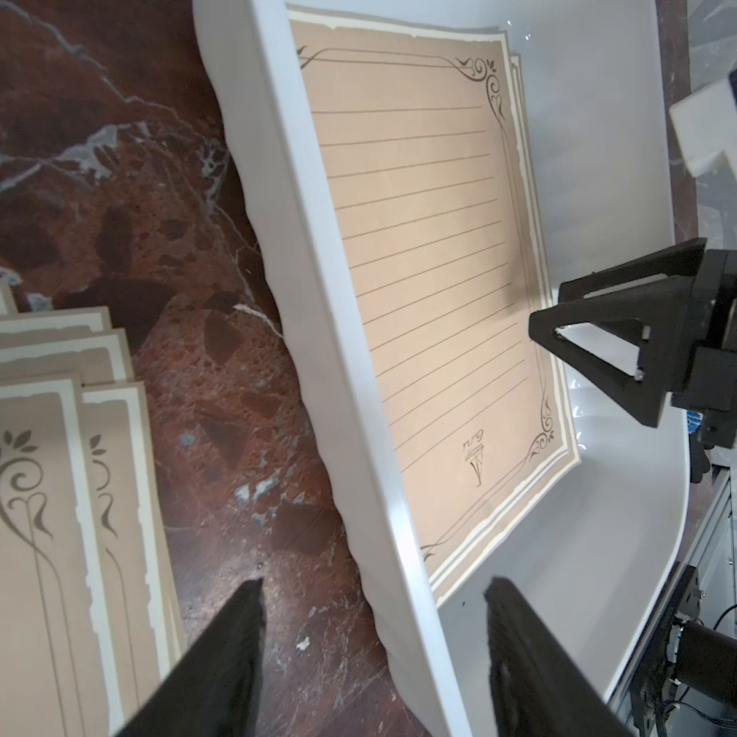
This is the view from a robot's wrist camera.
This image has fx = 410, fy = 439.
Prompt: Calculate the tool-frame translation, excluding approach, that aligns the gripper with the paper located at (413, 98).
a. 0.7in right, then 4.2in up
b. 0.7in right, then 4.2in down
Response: a. 0.7in right, then 4.2in up

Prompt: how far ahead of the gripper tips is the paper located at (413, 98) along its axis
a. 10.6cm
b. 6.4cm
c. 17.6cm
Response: c. 17.6cm

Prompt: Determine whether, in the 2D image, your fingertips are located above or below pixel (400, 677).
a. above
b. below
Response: a. above

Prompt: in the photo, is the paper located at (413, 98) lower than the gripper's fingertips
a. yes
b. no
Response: b. no

